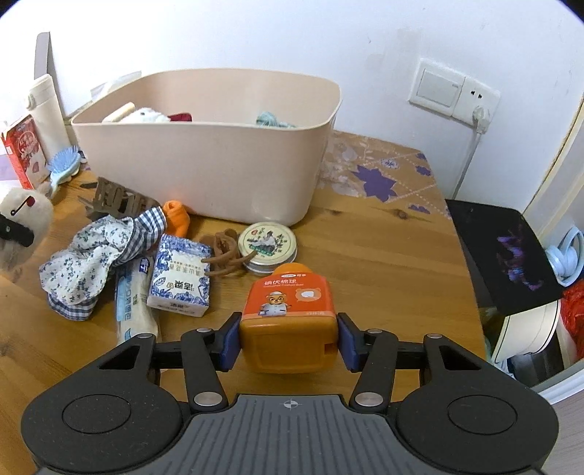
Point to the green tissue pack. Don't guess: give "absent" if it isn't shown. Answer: absent
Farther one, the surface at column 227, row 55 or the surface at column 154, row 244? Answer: surface at column 227, row 55
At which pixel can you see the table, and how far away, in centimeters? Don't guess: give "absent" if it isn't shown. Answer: column 365, row 256, 26.6 cm
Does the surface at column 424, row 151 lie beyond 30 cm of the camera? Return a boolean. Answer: true
